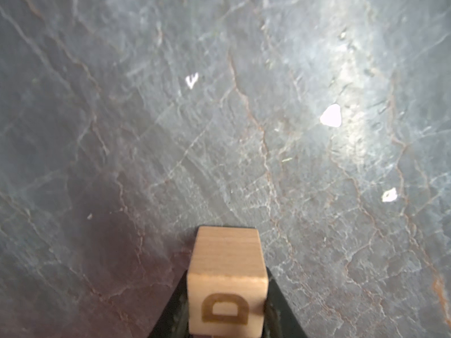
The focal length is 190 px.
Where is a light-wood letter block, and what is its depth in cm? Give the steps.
Pixel: (228, 281)
Edge pixels: (187, 279), (267, 284)
Size in the image = √((267 − 187)² + (284 − 279)²) = 80 px
Actual size ≈ 2.9 cm
Distance from the camera = focal length × actual size ÷ size in the image = 190 × 2.9 ÷ 80 = 6.9 cm
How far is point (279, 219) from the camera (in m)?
0.096
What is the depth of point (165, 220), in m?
0.097
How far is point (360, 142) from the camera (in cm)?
8.4
